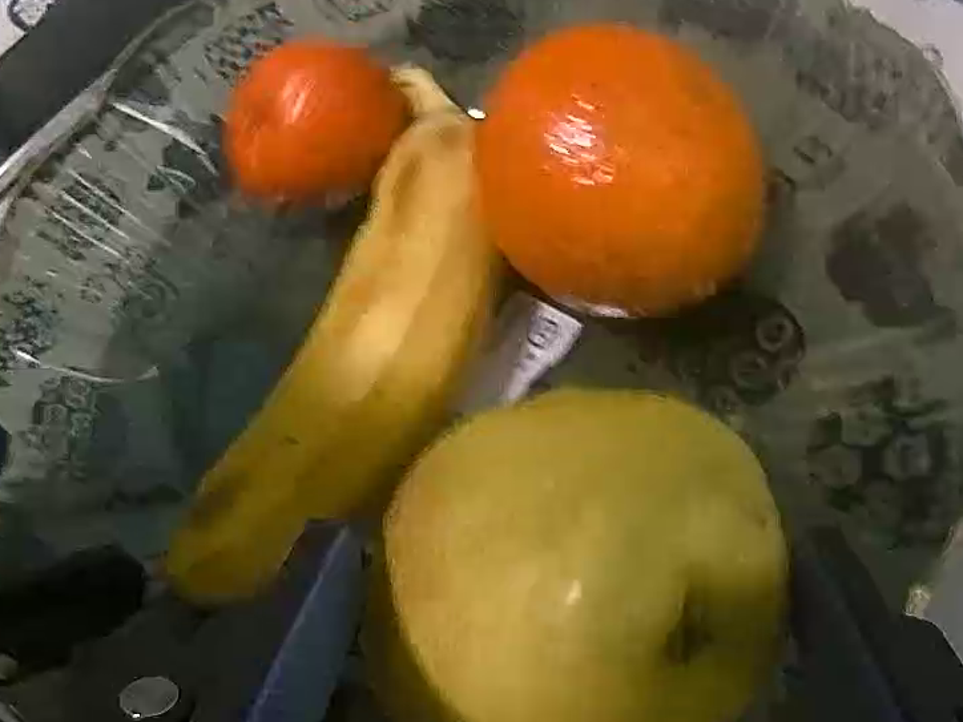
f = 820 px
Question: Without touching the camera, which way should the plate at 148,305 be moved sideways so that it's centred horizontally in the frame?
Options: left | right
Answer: right

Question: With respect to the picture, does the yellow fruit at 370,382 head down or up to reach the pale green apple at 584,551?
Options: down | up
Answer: down

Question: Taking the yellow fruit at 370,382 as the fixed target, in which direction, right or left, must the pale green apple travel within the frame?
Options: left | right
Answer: left

